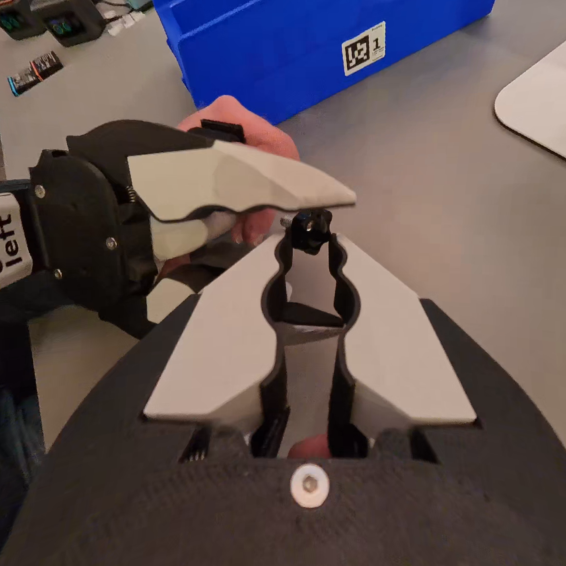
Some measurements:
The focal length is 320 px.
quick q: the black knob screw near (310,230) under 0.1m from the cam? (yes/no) No
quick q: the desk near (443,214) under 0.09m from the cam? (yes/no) No
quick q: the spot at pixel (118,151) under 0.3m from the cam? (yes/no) Yes
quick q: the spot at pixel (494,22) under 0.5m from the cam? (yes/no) Yes
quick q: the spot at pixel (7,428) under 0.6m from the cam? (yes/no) Yes
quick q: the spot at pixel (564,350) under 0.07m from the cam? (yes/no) No
